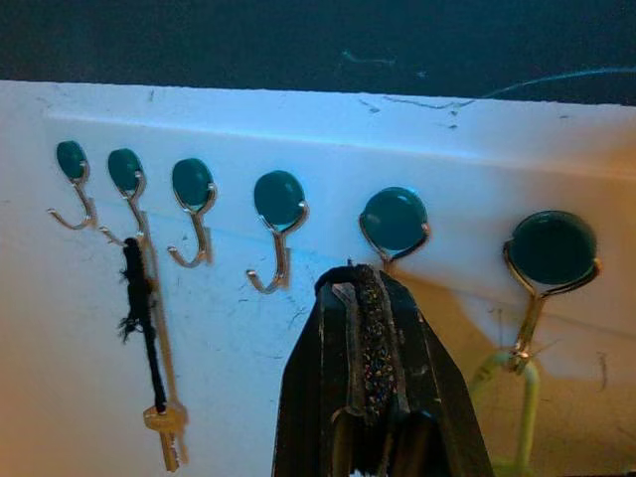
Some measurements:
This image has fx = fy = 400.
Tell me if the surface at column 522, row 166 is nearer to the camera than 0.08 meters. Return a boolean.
false
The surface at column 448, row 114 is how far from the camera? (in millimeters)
approximately 111 millimeters
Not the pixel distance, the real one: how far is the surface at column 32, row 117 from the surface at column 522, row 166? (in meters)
approximately 0.227 meters
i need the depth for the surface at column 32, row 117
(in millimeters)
approximately 204 millimeters
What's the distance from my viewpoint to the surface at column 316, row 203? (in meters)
approximately 0.137 meters
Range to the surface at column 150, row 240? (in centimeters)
approximately 18.9 centimeters
